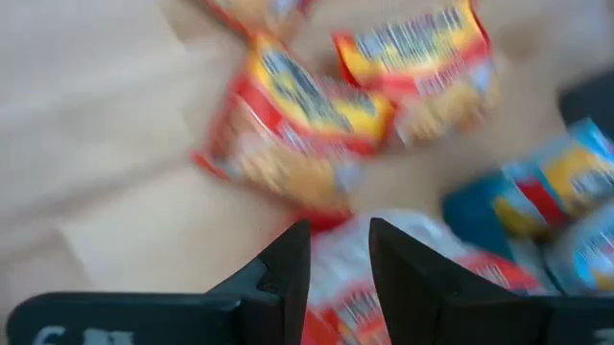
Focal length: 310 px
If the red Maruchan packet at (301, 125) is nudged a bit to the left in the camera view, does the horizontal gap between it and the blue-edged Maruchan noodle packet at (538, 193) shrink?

No

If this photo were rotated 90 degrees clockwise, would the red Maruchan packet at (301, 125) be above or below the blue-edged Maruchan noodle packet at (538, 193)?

Above

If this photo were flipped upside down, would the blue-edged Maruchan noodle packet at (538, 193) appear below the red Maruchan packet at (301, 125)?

No

